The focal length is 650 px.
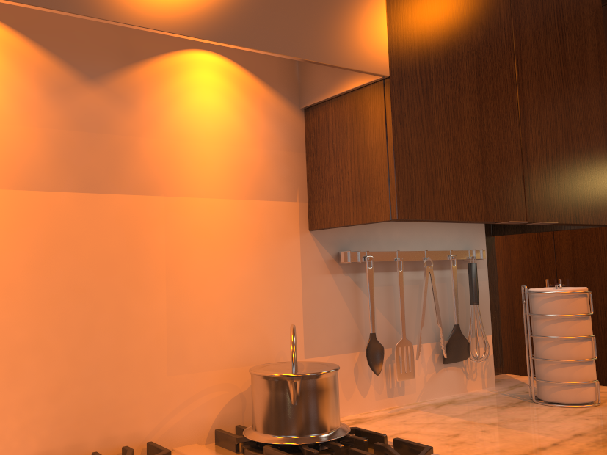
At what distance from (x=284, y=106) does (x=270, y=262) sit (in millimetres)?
384

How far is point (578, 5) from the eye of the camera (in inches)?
72.9

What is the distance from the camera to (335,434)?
4.25 feet

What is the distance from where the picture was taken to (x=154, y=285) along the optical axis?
1351mm

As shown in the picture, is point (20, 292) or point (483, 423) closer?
point (20, 292)

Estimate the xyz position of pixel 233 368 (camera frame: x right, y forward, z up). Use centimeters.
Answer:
(-16, 145, -31)

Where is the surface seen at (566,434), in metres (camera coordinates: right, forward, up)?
(0.55, 1.39, -0.43)

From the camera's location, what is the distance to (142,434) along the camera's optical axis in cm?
131

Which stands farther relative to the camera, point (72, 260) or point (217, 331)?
point (217, 331)

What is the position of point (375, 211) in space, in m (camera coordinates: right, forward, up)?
(0.16, 1.41, 0.03)

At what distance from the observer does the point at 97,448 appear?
1.26m

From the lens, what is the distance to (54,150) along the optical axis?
1249 mm

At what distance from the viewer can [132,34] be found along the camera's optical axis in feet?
4.47

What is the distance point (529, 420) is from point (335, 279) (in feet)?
1.81

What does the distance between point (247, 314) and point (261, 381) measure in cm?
22

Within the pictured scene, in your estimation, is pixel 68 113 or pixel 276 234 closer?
pixel 68 113

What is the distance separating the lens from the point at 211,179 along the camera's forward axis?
1449 mm

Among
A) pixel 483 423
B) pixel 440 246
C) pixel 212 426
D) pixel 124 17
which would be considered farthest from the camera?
pixel 440 246

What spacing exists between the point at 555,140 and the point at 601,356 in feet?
6.32

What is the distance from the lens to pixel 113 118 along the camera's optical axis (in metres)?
1.32

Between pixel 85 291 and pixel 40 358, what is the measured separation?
15 centimetres

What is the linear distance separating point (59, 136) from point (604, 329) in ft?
9.39

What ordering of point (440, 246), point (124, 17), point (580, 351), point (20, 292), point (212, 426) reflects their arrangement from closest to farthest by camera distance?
point (124, 17), point (20, 292), point (212, 426), point (580, 351), point (440, 246)
